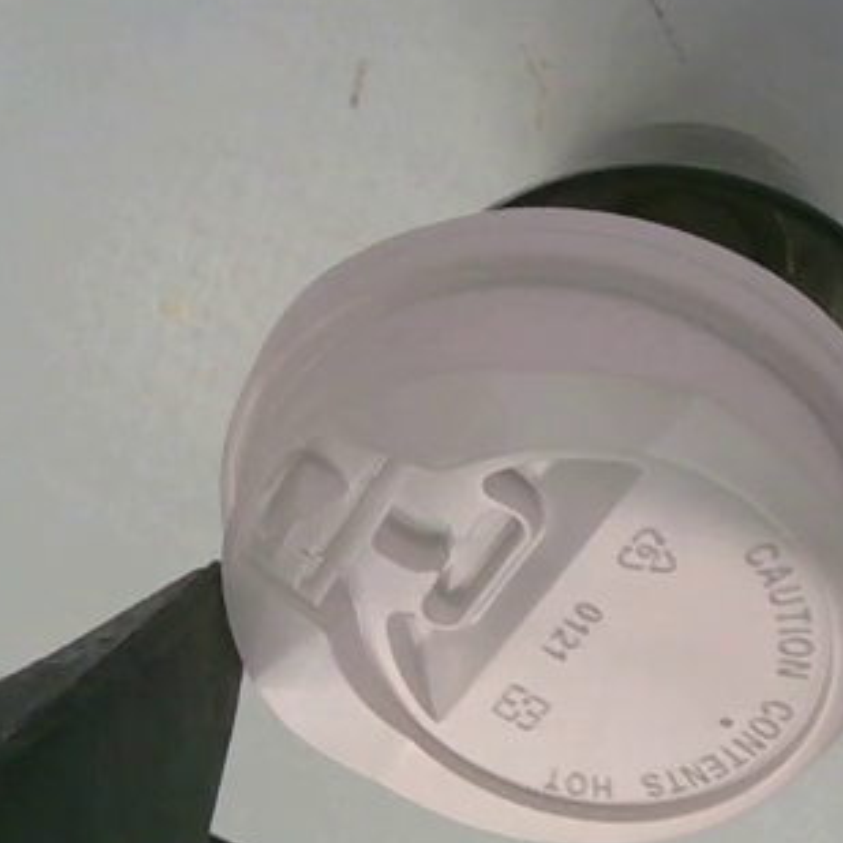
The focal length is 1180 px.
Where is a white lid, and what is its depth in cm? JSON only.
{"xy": [571, 538], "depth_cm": 13.0}
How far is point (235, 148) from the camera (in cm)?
26.3
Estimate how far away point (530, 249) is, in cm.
13.0
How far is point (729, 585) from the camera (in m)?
0.13
